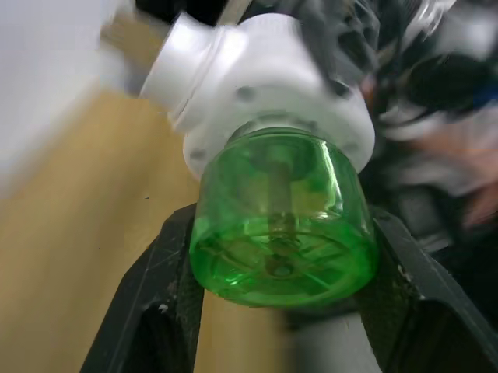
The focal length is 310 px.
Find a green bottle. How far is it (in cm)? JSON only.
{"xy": [282, 233], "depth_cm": 6.0}
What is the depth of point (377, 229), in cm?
7.3
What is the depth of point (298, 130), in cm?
7.2
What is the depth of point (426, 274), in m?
0.060
